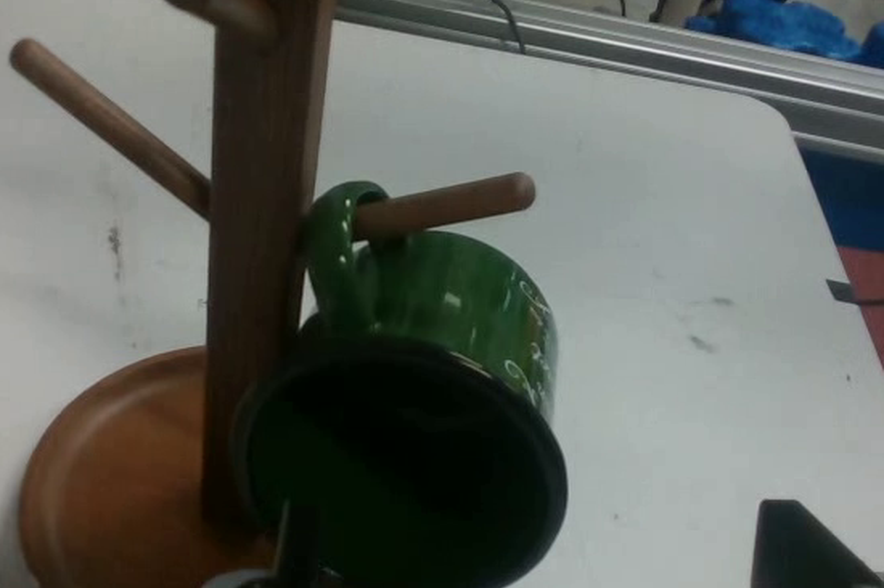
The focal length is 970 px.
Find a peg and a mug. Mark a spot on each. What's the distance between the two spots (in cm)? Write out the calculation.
Peg: at (441, 206), depth ≈ 24.1 cm
Mug: at (410, 445), depth ≈ 30.6 cm
Gap across the image ≈ 6.6 cm
Depth gap = 30.6 − 24.1 = 6.5 cm
Straight-line distance = √(gap across the image² + depth gap²) = √(6.6² + 6.5²) = 9.3 cm
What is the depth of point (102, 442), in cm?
35.2
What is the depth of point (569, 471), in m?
0.404
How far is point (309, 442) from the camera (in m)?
0.297
